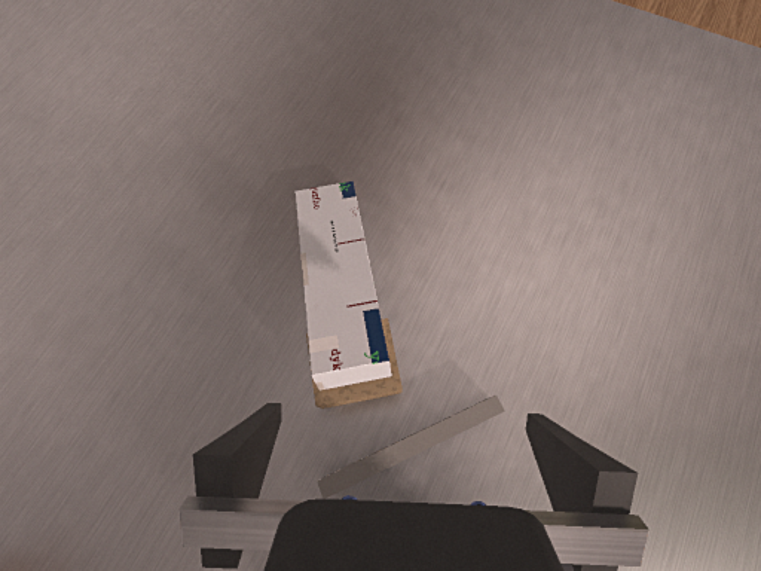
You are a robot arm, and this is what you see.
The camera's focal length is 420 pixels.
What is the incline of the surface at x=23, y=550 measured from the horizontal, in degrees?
0
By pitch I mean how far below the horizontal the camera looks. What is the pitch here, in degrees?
71
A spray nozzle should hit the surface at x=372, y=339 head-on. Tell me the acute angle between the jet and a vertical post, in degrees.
15
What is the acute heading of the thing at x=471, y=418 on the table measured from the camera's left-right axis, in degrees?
24
